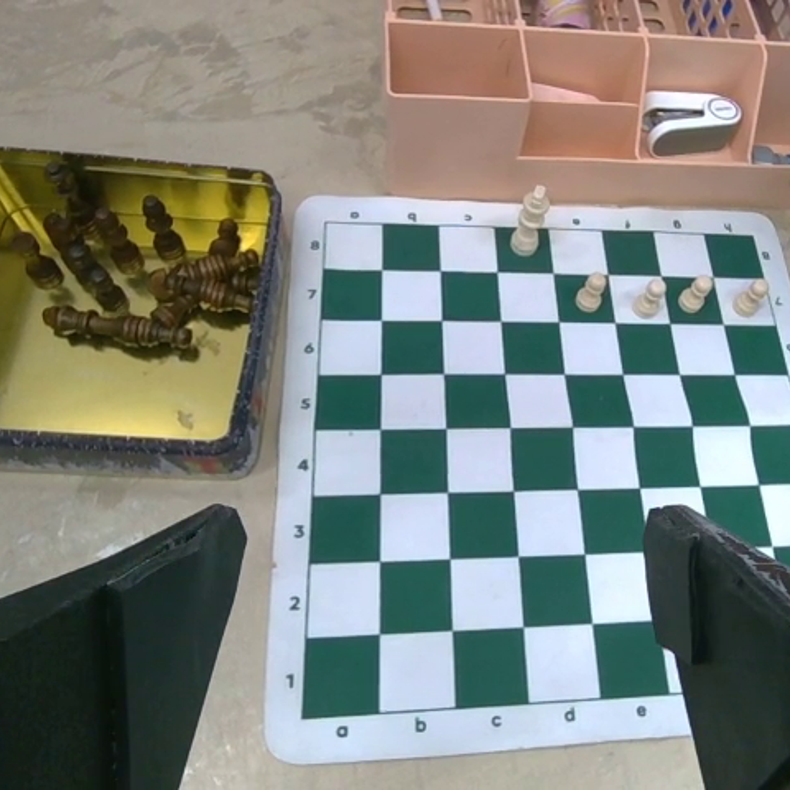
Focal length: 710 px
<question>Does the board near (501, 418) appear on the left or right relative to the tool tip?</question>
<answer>Right</answer>
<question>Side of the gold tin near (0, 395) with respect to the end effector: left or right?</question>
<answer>Left</answer>
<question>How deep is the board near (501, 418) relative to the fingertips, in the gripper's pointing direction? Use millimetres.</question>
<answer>190 millimetres</answer>
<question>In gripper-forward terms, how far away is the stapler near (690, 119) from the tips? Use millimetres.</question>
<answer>372 millimetres</answer>
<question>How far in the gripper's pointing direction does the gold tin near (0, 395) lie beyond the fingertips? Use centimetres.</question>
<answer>17.9 centimetres</answer>
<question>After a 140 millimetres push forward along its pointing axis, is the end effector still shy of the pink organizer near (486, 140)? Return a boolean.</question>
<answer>True</answer>
